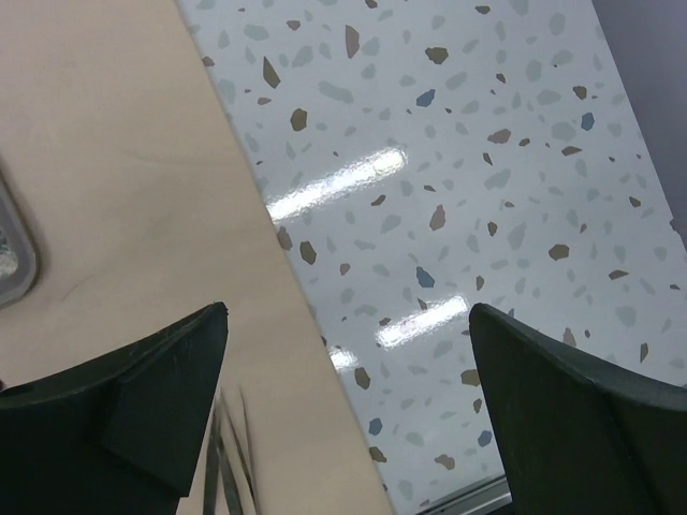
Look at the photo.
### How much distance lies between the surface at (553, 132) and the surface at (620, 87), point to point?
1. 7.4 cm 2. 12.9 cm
1

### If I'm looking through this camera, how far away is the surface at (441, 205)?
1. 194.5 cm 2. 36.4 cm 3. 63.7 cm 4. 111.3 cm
2

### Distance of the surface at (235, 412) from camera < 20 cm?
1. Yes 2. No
2

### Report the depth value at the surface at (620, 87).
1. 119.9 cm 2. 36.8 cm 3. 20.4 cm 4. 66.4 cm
2

